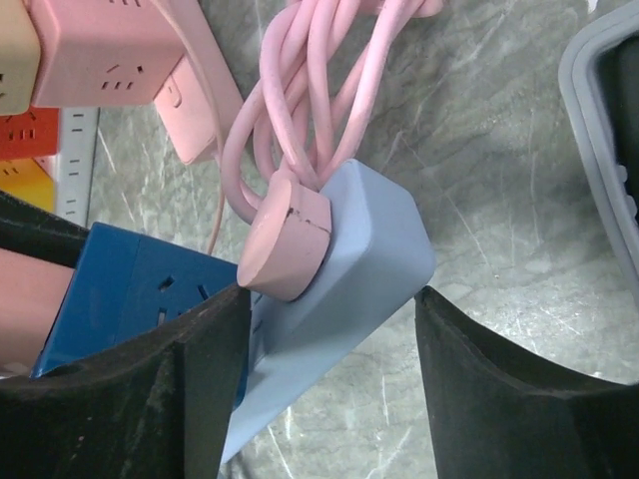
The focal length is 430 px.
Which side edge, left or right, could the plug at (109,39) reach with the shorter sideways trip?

Left

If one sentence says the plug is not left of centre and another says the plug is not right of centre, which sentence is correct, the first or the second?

The second

